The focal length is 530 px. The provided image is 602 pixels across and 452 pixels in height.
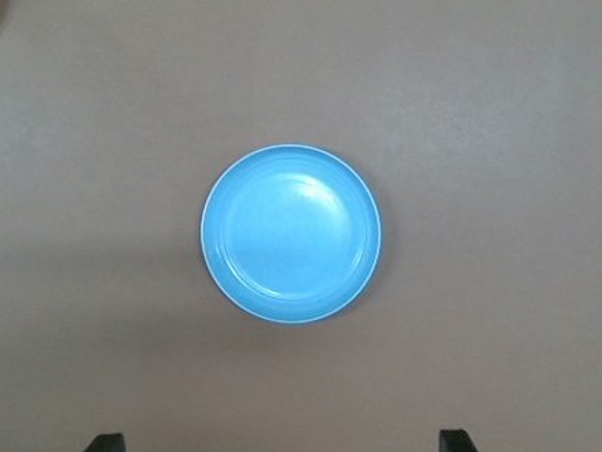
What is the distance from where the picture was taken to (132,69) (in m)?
0.605

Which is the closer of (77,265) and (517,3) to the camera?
(517,3)

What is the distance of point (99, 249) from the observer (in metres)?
0.626

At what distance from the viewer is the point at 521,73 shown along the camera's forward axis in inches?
22.46

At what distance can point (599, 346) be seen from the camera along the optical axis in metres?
0.588

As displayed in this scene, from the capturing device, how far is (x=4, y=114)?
0.621 meters

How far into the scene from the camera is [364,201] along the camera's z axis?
1.904 ft

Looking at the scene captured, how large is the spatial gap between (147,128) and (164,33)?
0.105 metres

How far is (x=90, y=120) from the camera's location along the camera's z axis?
61.4 centimetres

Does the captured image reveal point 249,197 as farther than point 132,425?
No

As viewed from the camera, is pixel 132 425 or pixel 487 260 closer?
pixel 487 260

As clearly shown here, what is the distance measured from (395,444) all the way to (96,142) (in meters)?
0.494

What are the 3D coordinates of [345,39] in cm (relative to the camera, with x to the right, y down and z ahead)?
(4.9, -20.3, 58.3)

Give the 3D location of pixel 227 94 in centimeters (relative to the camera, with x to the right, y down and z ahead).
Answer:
(-8.1, -14.6, 59.8)

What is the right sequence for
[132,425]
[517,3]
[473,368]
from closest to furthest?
[517,3] → [473,368] → [132,425]

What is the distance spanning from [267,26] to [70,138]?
25.6 cm

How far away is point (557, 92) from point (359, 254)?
0.908ft

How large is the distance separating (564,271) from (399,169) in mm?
218

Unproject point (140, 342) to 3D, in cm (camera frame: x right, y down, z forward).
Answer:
(-19.0, 13.9, 63.3)

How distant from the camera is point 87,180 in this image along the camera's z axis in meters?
0.620

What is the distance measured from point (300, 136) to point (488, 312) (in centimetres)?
29.2

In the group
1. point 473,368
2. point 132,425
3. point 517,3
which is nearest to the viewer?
point 517,3

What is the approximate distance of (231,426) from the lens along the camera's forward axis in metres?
0.633
